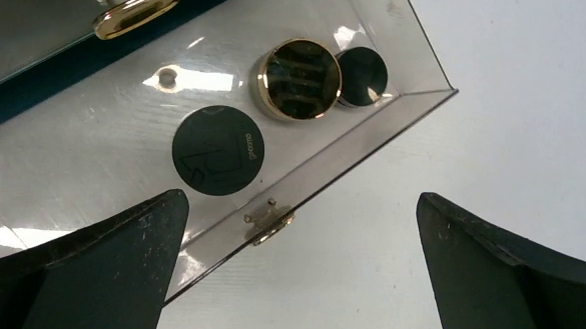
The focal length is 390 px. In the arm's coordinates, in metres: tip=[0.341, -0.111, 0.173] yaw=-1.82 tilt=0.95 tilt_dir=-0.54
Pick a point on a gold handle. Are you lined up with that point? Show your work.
Gold handle: at (145, 7)
Spot straight below the gripper: (239, 180)
Error right in the image ≈ -0.057 m
Error up in the image ≈ 0.077 m
Image right, in the arm's axes = (cos(yaw), sin(yaw)) = (cos(-1.82), sin(-1.82)) = (-0.247, -0.969)
Image up, in the arm's axes = (-sin(yaw), cos(yaw)) = (0.969, -0.247)
Move = error right × image right + error up × image up = -0.057 × (-0.247, -0.969) + 0.077 × (0.969, -0.247) = (0.089, 0.036) m
Goal = tip + move = (0.341, -0.111) + (0.089, 0.036) = (0.430, -0.075) m
Length of the move = √(0.089² + 0.036²) = 0.096 m
Lined up (within 0.02 m)? 0.096 ≥ 0.02, so no
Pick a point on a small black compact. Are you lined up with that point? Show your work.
Small black compact: at (364, 70)
Spot straight below the gripper: (239, 180)
Error right in the image ≈ 0.091 m
Error up in the image ≈ 0.081 m
Image right, in the arm's axes = (cos(yaw), sin(yaw)) = (cos(-1.82), sin(-1.82)) = (-0.247, -0.969)
Image up, in the arm's axes = (-sin(yaw), cos(yaw)) = (0.969, -0.247)
Move = error right × image right + error up × image up = 0.091 × (-0.247, -0.969) + 0.081 × (0.969, -0.247) = (0.056, -0.108) m
Goal = tip + move = (0.341, -0.111) + (0.056, -0.108) = (0.397, -0.219) m
Length of the move = √(0.056² + (-0.108)²) = 0.122 m
Lined up (within 0.02 m)? 0.122 ≥ 0.02, so no
